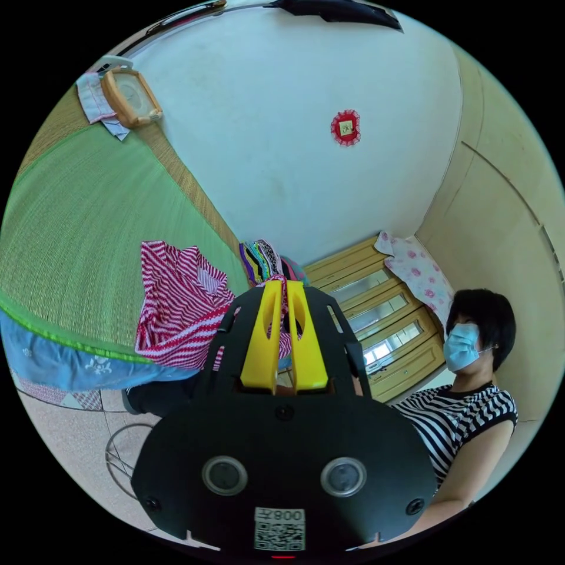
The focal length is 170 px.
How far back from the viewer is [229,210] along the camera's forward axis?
1.26 m

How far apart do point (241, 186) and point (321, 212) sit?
0.88 meters

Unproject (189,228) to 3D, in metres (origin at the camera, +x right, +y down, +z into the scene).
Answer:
(-0.463, -0.294, 0.693)

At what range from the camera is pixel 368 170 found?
49.92 inches

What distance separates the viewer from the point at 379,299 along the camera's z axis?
1966mm

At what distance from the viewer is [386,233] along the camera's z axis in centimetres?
216.4

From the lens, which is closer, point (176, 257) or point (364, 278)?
point (176, 257)

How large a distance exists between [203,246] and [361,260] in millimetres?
2082

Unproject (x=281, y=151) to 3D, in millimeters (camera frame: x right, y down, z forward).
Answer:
(-31, -985, 948)

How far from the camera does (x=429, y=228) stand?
2.32m

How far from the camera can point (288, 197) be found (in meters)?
1.34

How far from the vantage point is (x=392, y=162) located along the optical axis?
1.20 meters

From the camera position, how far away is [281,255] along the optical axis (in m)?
1.94

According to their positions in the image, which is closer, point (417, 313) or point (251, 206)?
point (251, 206)

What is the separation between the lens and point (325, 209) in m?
1.60

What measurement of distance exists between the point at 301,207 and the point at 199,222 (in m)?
1.00

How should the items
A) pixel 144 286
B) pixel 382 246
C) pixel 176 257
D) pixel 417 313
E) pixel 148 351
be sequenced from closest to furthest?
pixel 148 351 < pixel 144 286 < pixel 176 257 < pixel 417 313 < pixel 382 246

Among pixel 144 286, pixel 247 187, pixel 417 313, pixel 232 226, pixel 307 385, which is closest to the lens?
pixel 307 385

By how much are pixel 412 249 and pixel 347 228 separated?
1138mm

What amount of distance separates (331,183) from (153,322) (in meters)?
1.64

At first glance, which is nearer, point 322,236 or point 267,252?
point 267,252

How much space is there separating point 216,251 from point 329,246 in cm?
170.0

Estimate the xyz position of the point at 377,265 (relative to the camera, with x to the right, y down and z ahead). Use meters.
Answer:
(1.296, -0.333, 2.103)
